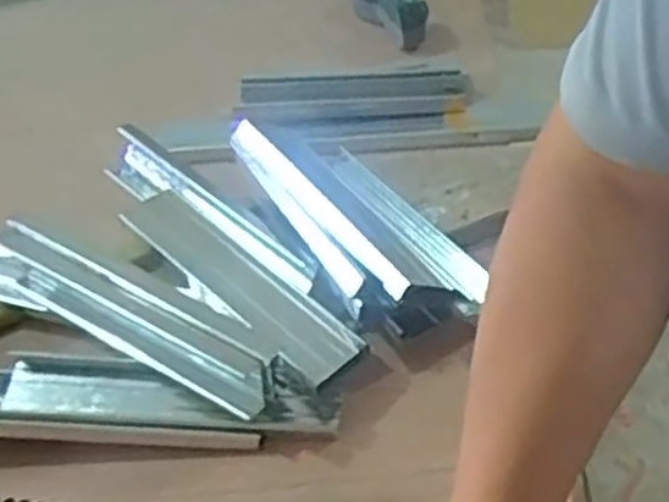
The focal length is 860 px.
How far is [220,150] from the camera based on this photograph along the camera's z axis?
2.911ft

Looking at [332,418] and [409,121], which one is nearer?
[332,418]

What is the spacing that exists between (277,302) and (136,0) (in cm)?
67.9

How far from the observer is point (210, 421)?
2.125 feet

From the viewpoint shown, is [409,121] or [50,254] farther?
[409,121]

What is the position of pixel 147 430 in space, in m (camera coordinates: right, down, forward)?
(-0.128, 0.126, 0.650)

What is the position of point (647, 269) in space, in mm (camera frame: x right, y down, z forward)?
(146, 9, 383)

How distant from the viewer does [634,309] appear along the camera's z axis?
390mm

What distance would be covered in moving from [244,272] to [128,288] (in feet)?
0.301

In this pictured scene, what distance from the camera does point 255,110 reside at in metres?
0.883

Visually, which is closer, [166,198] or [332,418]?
[332,418]

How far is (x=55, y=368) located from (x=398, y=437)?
257 millimetres

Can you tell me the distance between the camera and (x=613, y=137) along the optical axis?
34.6cm

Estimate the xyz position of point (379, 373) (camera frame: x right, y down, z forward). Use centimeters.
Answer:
(3.7, 9.6, 68.3)

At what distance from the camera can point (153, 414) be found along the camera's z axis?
25.75 inches

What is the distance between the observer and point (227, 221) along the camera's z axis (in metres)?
0.726

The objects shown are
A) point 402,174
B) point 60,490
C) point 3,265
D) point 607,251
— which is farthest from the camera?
point 402,174

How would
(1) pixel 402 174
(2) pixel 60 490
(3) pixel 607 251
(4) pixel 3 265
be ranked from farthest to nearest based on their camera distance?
(1) pixel 402 174
(4) pixel 3 265
(2) pixel 60 490
(3) pixel 607 251

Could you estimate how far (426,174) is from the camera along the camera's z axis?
2.646ft

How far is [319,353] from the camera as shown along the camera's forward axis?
0.631 meters

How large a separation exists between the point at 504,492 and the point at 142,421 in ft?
1.070

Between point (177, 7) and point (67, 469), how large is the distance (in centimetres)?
72.6

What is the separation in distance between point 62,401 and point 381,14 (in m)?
0.585
